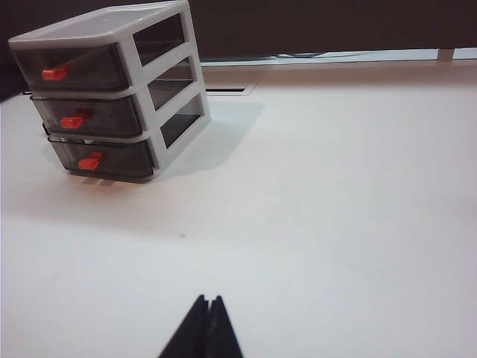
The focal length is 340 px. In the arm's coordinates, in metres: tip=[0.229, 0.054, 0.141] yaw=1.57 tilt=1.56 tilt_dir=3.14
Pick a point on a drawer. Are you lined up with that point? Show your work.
Drawer: pixel (108, 114)
Where the gripper would land if lowered straight down: below the image
Error right in the image ≈ -0.127 m
Error up in the image ≈ 0.246 m
Image right, in the arm's axes = (cos(yaw), sin(yaw)) = (cos(1.57), sin(1.57)) = (0.001, 1.000)
Image up, in the arm's axes = (-sin(yaw), cos(yaw)) = (-1.000, 0.001)
Move = error right × image right + error up × image up = -0.127 × (0.001, 1.000) + 0.246 × (-1.000, 0.001) = (-0.246, -0.127) m
Target = tip + move = (0.229, 0.054) + (-0.246, -0.127) = (-0.017, -0.073) m
Distance to move = √((-0.246)² + (-0.127)²) = 0.277 m
Lined up (within 0.02 m)? 0.277 ≥ 0.02, so no
